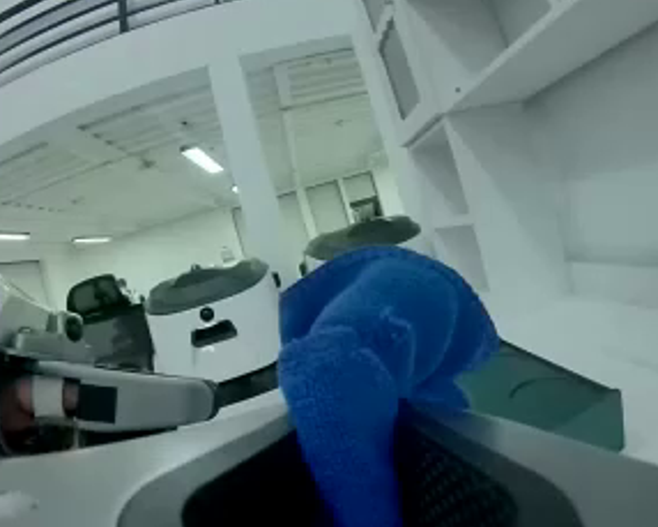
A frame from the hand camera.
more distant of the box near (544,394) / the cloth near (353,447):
the box
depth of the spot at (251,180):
207.1 centimeters
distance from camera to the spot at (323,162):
389.4 centimeters
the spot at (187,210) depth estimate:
404.0 centimeters
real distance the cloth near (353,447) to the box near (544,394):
36.7 centimeters
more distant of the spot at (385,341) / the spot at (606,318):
the spot at (606,318)
